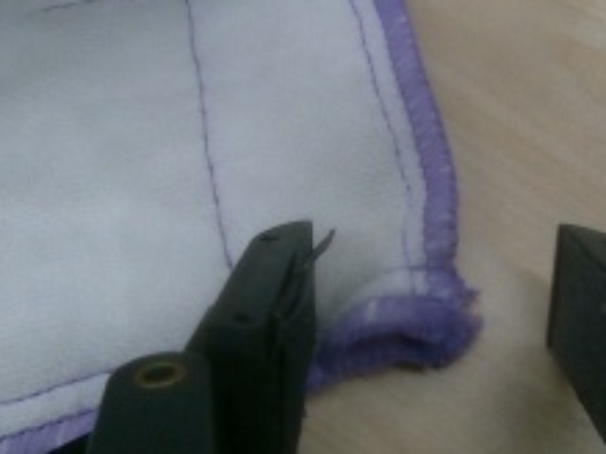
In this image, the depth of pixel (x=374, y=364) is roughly 10.7 centimetres.
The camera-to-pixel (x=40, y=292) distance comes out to 12.1 centimetres.
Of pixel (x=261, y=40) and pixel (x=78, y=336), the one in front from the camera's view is pixel (x=78, y=336).
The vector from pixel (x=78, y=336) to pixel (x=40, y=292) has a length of 1.2 centimetres.
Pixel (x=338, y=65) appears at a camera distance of 13.3 centimetres.
